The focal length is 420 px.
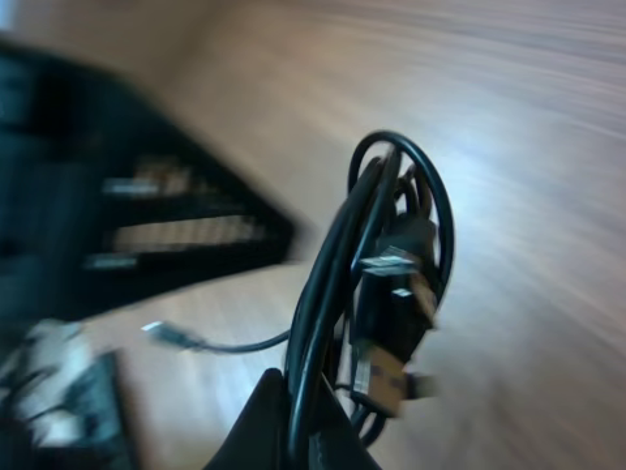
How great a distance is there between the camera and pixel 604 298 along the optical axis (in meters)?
0.238

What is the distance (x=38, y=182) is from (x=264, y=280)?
0.305m

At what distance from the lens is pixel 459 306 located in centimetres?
28.3

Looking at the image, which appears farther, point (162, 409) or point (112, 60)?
point (112, 60)

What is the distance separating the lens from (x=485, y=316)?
0.271 metres

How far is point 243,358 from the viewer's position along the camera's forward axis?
0.376 m

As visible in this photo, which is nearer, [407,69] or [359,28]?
[407,69]

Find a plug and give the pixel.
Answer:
(389,332)

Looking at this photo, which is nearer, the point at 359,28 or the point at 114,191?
the point at 114,191

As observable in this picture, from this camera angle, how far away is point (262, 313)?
15.08 inches

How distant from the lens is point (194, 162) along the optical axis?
11.5 cm

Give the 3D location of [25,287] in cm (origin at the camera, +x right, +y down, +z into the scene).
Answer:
(-7.0, 1.3, 10.0)

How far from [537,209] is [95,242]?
0.872 feet

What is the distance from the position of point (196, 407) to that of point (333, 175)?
0.251 m

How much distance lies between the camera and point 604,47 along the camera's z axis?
0.966ft

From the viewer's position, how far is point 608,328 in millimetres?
232

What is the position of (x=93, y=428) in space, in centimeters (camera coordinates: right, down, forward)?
(-22.6, 19.9, 42.2)
